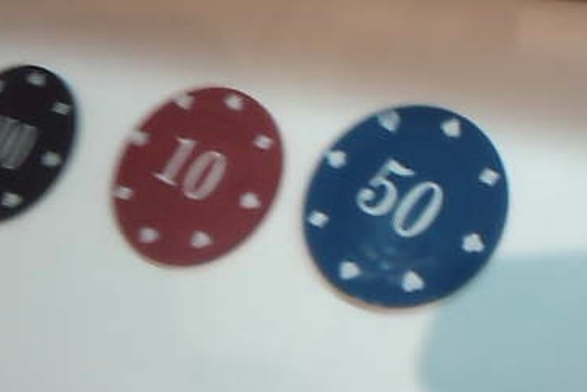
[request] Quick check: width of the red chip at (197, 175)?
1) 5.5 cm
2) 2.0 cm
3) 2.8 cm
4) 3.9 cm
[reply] 4)
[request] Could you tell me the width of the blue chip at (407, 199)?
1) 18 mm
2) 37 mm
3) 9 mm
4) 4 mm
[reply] 2)
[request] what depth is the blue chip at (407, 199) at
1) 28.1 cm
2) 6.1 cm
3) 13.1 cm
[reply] 3)
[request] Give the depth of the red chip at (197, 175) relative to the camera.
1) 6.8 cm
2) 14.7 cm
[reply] 2)
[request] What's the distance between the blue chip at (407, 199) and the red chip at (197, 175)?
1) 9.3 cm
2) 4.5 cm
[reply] 2)
